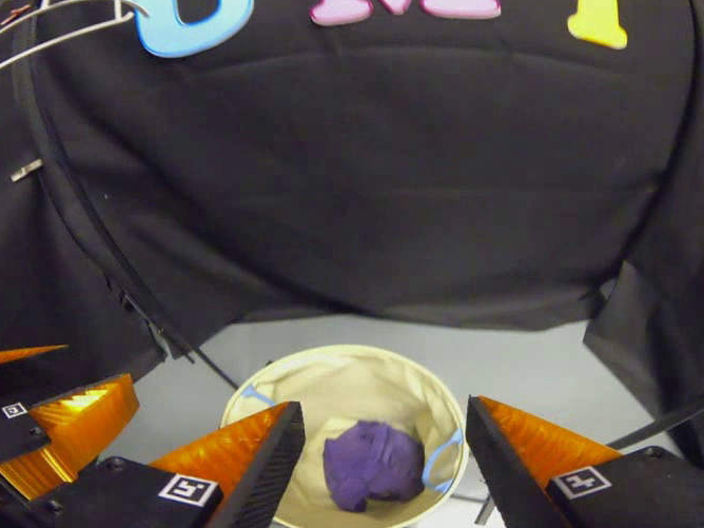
Is the point at (x=476, y=293) or is the point at (x=192, y=116) the farther one from the camera?
The point at (x=476, y=293).

In this picture, how far from the camera is the point at (x=362, y=337)? (Unit: millimetres)
1107 mm.

What depth does the camera see the point at (x=266, y=302) at? (Unit: millimetres)
1043 mm.

